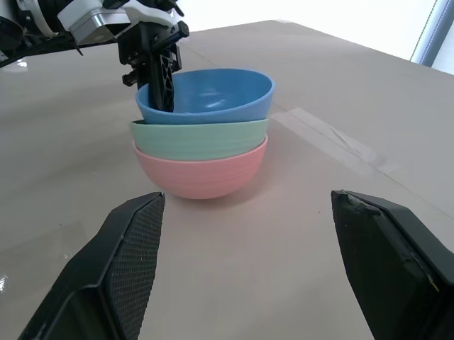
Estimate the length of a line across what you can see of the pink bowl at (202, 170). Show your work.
True size ≈ 10.3 cm
Edge pixels: (148, 175), (259, 165)
Size in the image = √((259 − 148)² + (175 − 165)²) = 111 px
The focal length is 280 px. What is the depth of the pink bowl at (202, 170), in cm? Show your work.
Distance from the camera = focal length × true size ÷ size in the image = 280 × 10.3 ÷ 111 = 26.0 cm
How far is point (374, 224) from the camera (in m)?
0.07
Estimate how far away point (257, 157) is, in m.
0.25
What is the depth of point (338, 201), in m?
0.10
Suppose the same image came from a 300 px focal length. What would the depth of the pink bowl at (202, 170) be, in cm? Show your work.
Distance from the camera = focal length × true size ÷ size in the image = 300 × 10.3 ÷ 111 = 27.8 cm
